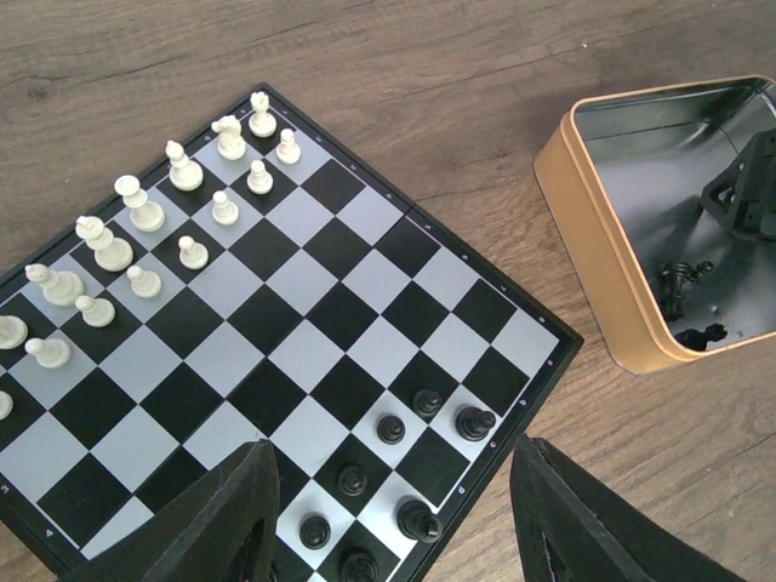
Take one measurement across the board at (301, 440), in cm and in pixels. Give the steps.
Real size ≈ 28.2 cm
Opposite edges: (53, 241), (439, 551)
Apparent size = √((439 - 53)² + (551 - 241)²) = 495 px
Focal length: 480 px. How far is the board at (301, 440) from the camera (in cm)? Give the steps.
Depth = focal length · real size / apparent size = 480 · 28.2 / 495 = 27.3 cm
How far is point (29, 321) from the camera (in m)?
0.26
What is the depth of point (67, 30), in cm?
34.6
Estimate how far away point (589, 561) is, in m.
0.06
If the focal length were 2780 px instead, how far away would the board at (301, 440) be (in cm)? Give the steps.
Depth = focal length · real size / apparent size = 2780 · 28.2 / 495 = 158.4 cm
